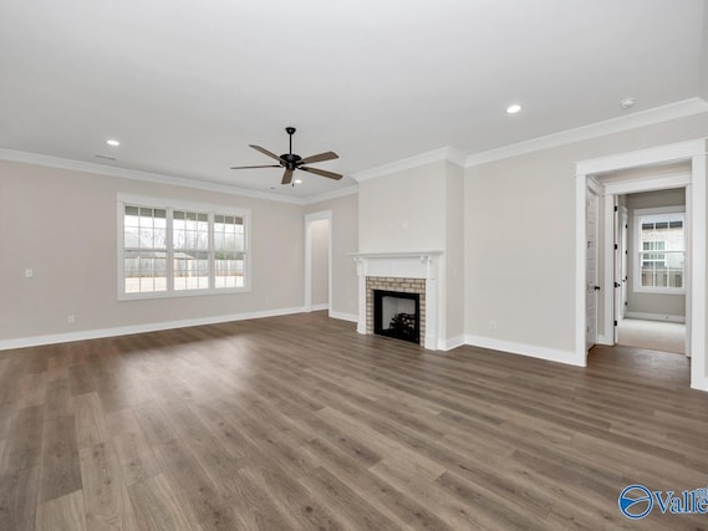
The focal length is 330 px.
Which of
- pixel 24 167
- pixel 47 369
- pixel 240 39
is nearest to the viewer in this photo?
pixel 240 39

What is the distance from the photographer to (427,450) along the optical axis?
2.22 meters

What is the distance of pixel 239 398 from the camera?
3056mm

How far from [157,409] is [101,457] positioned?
0.68 metres

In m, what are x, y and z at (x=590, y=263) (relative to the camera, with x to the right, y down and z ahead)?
(3.25, -0.04, 4.57)

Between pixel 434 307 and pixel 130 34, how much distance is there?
4.38 m

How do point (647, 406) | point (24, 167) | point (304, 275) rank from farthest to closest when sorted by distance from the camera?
point (304, 275) > point (24, 167) > point (647, 406)

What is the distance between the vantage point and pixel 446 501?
5.77ft

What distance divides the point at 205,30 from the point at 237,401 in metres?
2.97

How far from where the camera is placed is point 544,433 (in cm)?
246

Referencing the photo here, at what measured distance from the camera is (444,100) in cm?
329

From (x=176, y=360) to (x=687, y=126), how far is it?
6336mm

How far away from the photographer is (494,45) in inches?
96.7

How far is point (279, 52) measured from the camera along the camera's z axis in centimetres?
252

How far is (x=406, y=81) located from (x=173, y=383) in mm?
3760

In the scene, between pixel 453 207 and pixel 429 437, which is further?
pixel 453 207

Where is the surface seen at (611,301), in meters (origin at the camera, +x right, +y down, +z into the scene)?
(3.99, 0.56, 5.15)

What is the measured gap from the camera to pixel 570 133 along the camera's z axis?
13.3ft

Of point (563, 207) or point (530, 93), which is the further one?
point (563, 207)

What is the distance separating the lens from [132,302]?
5.82m

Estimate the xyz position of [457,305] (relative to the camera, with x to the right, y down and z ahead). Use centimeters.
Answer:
(156, 60, 500)

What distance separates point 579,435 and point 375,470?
1578 mm

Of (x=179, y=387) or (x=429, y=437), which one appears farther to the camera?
(x=179, y=387)
